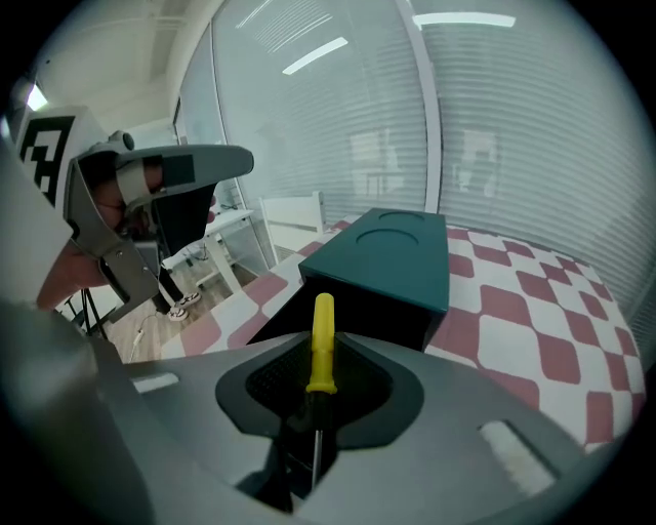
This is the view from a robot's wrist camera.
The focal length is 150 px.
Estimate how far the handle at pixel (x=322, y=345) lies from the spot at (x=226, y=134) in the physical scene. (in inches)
48.1
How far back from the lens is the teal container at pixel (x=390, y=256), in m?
0.160
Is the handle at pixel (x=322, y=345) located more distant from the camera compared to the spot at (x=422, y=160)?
no
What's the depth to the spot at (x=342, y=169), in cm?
46.7
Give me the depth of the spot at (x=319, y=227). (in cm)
49.1
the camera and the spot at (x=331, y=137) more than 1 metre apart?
no
